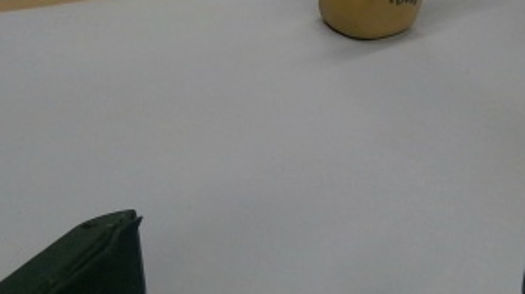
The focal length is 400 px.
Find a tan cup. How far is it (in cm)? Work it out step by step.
Pixel: (367, 8)
Endpoints: (321, 9), (417, 9)
Size in the image = 417 - 321 = 96 px
Physical size ≈ 7.6 cm
Distance from the camera = focal length · physical size / size in the image = 400 · 7.6 / 96 = 31.7 cm
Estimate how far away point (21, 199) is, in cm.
17.8
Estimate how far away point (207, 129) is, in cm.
22.4
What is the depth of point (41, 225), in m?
0.17
